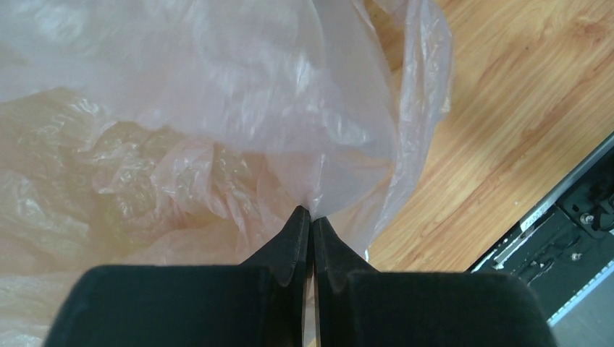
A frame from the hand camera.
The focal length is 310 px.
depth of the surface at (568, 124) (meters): 0.386
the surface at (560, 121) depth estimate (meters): 0.386
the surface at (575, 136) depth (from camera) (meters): 0.387
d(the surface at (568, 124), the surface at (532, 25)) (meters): 0.131
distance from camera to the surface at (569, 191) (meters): 0.392
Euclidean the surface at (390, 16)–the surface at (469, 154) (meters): 0.197
